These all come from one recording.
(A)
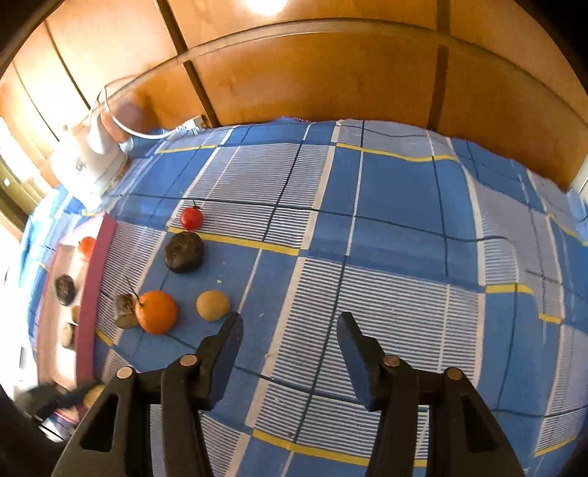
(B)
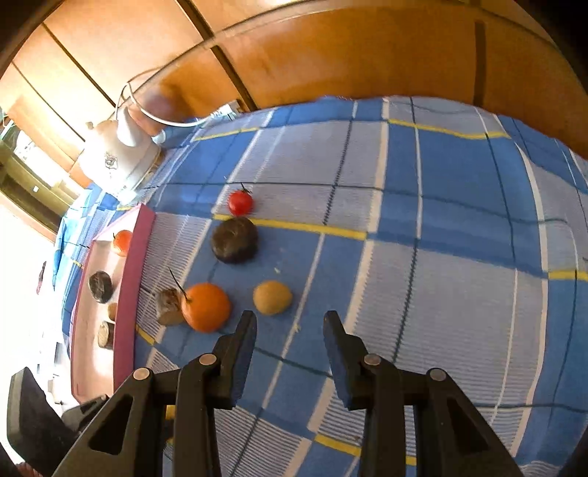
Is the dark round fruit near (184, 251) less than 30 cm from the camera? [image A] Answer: Yes.
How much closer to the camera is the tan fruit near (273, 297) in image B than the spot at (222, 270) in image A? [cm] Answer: 4.6 cm.
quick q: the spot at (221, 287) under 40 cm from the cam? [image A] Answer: Yes.
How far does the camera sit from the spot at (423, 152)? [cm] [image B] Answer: Approximately 18.1 cm.
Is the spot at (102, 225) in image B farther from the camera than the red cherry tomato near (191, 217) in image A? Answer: Yes.
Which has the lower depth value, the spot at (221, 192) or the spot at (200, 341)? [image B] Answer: The spot at (200, 341).
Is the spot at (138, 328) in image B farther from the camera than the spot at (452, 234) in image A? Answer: Yes.
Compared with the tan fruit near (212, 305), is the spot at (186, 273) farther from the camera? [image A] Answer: Yes.
